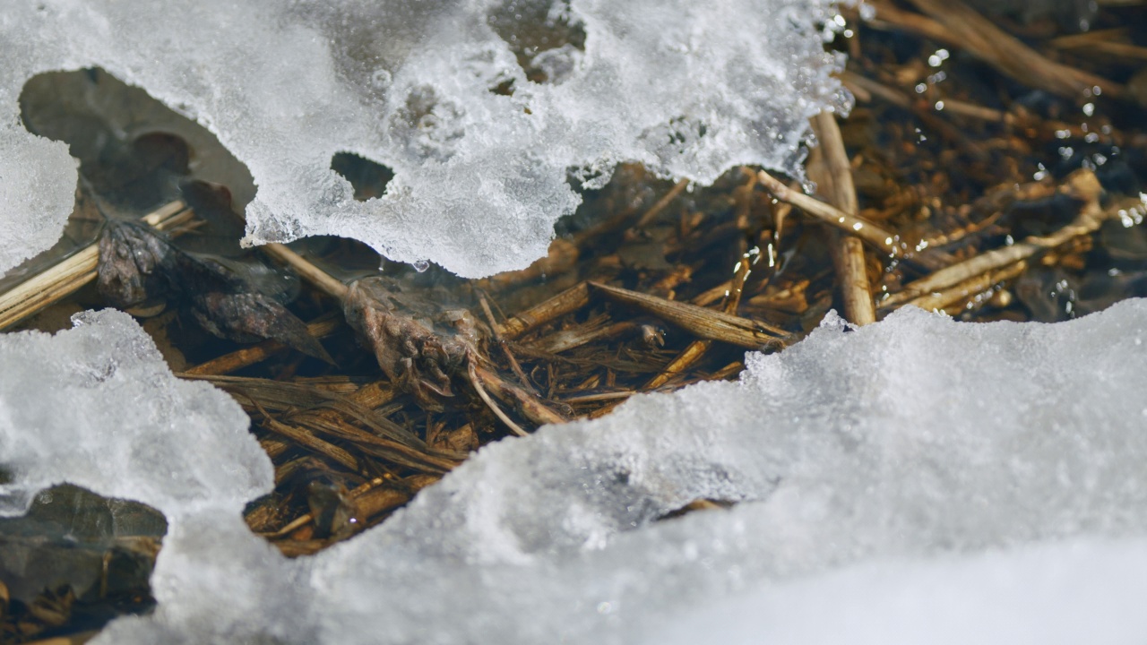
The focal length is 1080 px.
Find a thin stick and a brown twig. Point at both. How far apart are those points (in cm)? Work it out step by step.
Thin stick: pixel (1018, 250), depth ≈ 27.7 cm
Brown twig: pixel (843, 200), depth ≈ 27.8 cm
Gap across the image ≈ 4.6 cm
Depth gap = 27.8 - 27.7 = 0.1 cm
Distance = sqrt(gap across the image^2 + depth gap^2) = sqrt(4.6^2 + 0.1^2) = 4.6 cm
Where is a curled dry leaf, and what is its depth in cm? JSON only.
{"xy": [200, 282], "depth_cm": 24.4}
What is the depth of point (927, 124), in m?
0.310
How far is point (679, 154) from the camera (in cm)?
26.7
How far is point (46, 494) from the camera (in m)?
0.215
